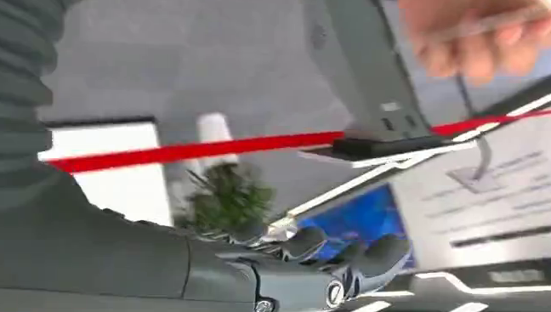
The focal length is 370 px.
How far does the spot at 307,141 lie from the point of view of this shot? Close to 1.158m.
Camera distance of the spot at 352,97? 1.134m.
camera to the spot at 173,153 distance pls Roughly 1.015m from the viewpoint.
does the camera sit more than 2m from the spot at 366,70 no
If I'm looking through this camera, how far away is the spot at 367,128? Approximately 1.088m.
